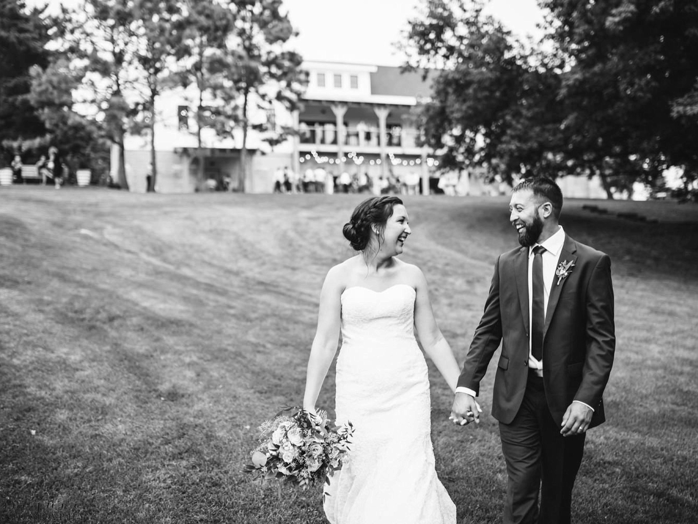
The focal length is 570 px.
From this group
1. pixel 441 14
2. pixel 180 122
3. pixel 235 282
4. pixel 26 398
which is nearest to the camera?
pixel 26 398

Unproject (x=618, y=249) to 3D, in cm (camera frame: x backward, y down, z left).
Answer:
(-1865, -42, -886)

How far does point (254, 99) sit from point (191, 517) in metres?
29.8

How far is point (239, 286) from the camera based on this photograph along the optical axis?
43.0 feet

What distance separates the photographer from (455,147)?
2251 cm

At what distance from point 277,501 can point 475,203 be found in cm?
2371

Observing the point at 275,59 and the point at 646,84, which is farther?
the point at 275,59

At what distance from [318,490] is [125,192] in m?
24.9

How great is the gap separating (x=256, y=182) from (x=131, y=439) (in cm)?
3612

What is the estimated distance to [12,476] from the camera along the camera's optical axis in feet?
15.6

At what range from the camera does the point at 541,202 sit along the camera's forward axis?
3444 millimetres

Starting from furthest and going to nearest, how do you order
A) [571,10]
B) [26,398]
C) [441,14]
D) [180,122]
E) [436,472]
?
[180,122] > [441,14] > [571,10] > [26,398] > [436,472]

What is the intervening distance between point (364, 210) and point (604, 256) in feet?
4.85

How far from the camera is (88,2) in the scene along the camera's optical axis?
95.7 ft

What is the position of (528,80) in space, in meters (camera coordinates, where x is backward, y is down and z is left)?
(-19.82, -6.33, -6.26)

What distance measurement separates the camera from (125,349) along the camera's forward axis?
8.00 meters

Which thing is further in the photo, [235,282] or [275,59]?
[275,59]

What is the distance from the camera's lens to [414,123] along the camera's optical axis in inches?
1016

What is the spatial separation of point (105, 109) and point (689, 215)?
28.8 m

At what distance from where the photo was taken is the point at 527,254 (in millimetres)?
3514

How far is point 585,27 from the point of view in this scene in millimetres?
15483

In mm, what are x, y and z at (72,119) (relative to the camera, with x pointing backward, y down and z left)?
(-27311, -6718, 13089)
